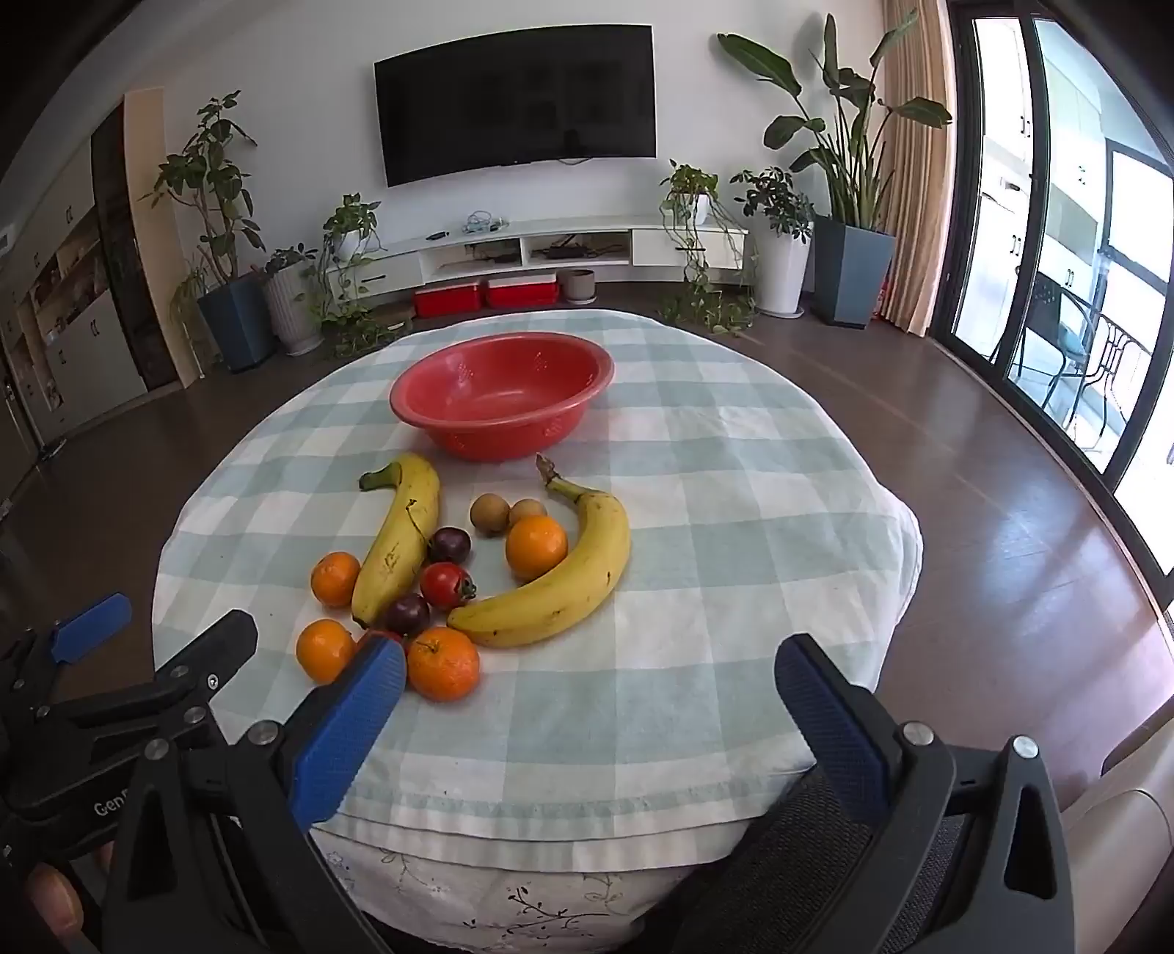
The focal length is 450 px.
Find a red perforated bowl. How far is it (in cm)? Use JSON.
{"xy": [503, 401], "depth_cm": 43.9}
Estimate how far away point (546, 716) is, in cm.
21.2
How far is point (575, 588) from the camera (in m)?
0.241
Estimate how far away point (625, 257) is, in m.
1.896
